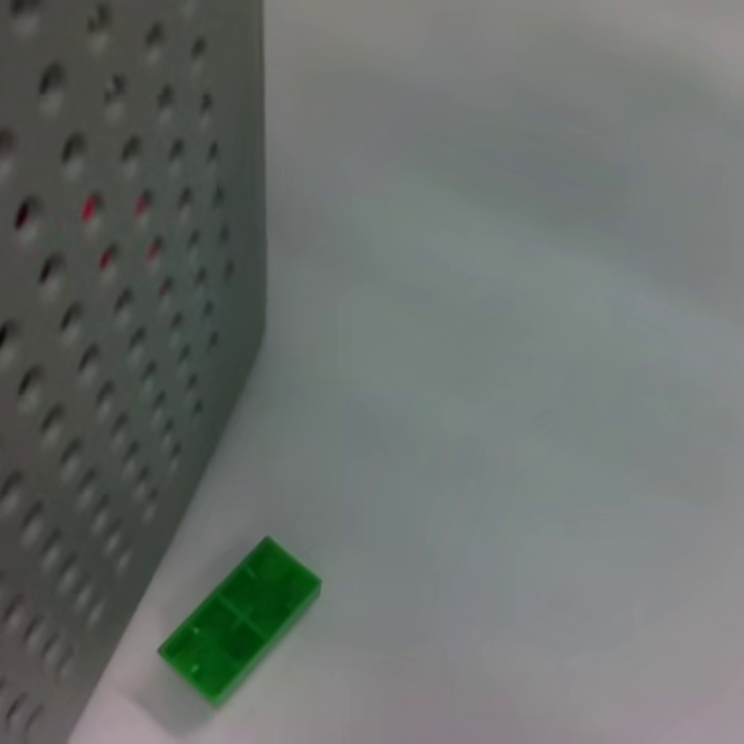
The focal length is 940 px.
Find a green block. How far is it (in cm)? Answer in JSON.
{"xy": [239, 619], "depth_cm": 19.2}
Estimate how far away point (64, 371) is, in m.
0.12
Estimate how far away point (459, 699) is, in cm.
19.8
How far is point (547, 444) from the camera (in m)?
0.23
